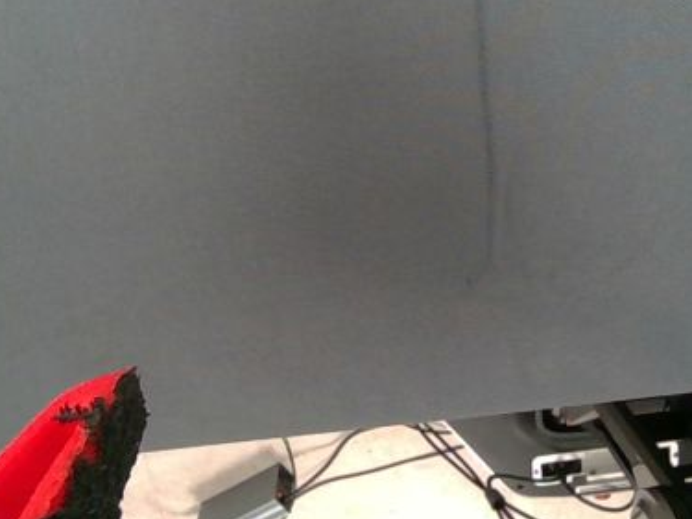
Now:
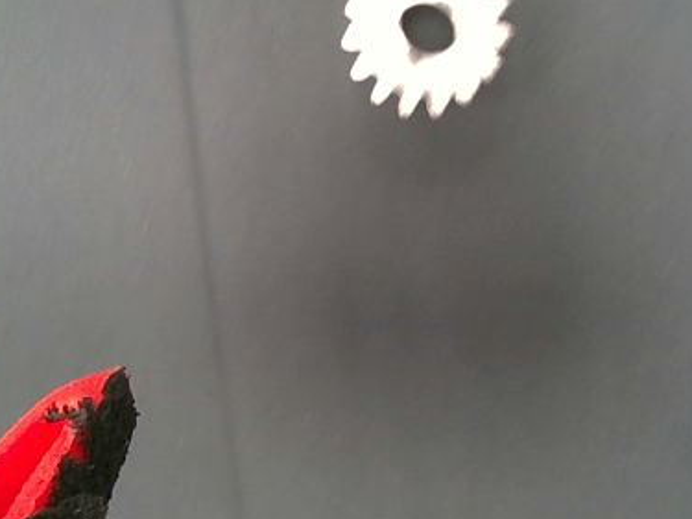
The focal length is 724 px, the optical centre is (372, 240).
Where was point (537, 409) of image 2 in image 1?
out of view
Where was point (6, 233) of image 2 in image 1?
out of view
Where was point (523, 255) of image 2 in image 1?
out of view
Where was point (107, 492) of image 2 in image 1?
on the gripper
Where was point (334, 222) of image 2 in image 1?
out of view
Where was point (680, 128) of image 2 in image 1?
out of view
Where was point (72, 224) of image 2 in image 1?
out of view
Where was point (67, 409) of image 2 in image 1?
on the gripper
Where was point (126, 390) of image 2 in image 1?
on the gripper
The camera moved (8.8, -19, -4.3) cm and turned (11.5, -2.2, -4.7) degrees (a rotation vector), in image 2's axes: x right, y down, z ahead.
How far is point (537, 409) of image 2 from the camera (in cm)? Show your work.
Same point in image 1: out of view, so can't triangulate
Depth by eye ≈ 24.8 cm
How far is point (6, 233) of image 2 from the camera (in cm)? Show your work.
Same point in image 1: out of view, so can't triangulate
Depth by eye ≈ 24.1 cm
